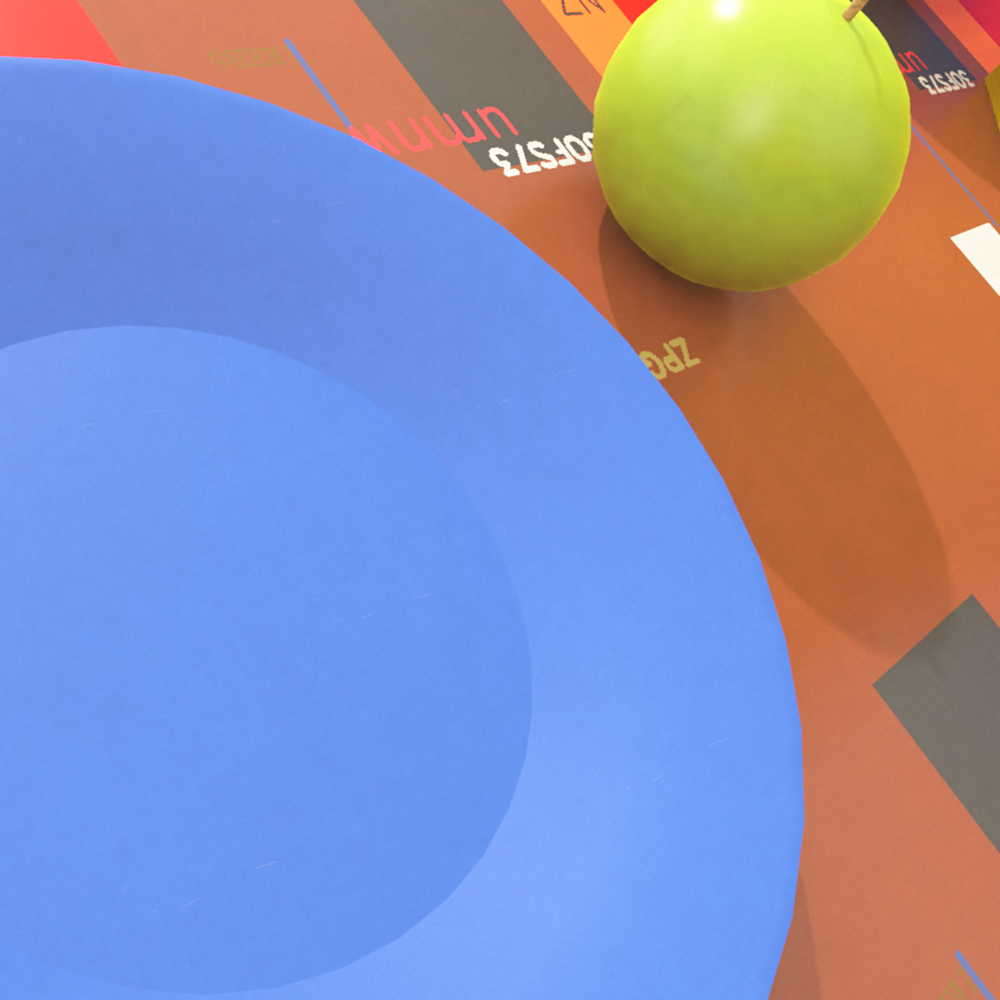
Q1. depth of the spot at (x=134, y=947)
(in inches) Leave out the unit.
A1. 5.7

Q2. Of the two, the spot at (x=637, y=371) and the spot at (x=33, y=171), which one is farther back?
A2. spot at (x=637, y=371)

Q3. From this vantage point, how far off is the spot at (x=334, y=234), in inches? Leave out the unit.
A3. 8.5

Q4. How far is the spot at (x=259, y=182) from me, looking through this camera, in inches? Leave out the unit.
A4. 8.3

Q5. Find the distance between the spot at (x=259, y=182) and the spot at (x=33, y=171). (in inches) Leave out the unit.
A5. 1.5

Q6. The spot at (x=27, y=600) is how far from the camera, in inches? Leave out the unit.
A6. 6.4

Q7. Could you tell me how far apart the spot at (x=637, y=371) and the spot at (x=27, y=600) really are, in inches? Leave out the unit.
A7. 4.7

